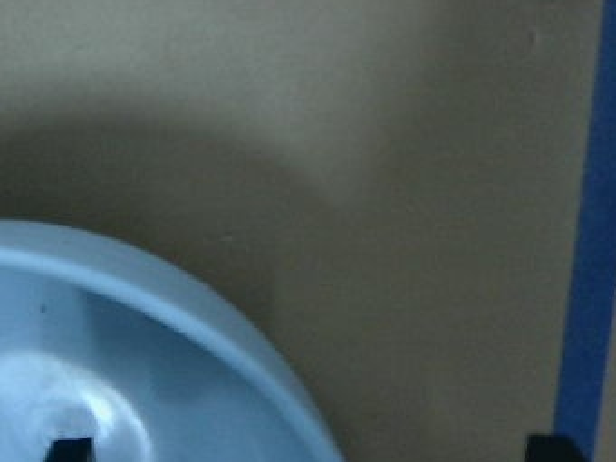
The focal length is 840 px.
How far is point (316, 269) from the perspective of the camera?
182 millimetres

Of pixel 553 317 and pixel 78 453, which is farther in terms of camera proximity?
pixel 553 317

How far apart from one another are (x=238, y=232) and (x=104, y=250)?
0.031 meters

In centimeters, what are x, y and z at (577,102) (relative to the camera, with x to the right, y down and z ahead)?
(5.4, -2.6, 17.1)

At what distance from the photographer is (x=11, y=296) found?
16.9 centimetres

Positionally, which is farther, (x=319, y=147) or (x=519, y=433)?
(x=519, y=433)

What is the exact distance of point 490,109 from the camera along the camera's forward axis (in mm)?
171

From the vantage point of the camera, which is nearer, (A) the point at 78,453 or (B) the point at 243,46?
(A) the point at 78,453

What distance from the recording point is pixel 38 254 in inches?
5.67

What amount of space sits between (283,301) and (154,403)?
0.035m

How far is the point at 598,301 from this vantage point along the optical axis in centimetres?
18.6

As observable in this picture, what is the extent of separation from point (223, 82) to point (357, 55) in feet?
0.090

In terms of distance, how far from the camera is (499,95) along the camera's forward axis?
17.0 centimetres

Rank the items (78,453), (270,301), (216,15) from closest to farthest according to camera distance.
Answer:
1. (78,453)
2. (216,15)
3. (270,301)

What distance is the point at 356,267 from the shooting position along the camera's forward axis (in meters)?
0.182

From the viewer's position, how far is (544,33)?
0.166 m

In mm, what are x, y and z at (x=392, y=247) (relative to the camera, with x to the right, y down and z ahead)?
(18, 3, 180)

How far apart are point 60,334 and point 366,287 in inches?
2.58

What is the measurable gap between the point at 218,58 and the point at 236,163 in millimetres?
22

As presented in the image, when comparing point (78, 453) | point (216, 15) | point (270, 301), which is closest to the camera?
point (78, 453)

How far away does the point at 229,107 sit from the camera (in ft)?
0.556

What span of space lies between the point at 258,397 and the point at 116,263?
4.0cm

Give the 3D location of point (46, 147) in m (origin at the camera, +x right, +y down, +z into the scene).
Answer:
(-0.055, -0.017, 0.172)
